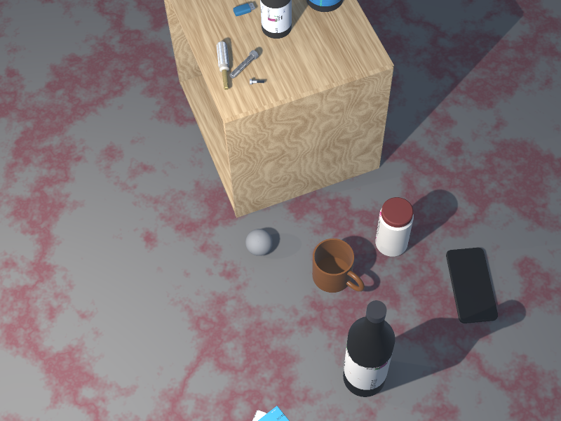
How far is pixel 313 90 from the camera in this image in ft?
5.026

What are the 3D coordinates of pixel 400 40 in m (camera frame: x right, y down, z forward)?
(0.262, -0.373, 1.994)

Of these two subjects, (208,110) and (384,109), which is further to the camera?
(208,110)

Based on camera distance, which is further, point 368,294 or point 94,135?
point 94,135

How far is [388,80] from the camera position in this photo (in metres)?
1.579

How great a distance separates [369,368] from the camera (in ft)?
4.831

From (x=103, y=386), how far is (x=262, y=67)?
63.0 cm

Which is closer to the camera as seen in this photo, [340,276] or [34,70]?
[340,276]

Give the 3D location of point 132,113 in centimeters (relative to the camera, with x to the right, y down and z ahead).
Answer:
(-31.2, -20.4, 191.2)

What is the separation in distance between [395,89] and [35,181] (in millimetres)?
772

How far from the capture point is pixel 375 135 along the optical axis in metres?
1.720

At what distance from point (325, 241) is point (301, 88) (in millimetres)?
301

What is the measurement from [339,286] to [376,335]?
284 millimetres

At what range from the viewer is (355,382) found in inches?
60.93

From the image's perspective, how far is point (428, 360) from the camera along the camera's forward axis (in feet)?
5.356

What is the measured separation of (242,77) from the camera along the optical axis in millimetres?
1549

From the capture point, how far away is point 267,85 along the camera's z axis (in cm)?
153.9
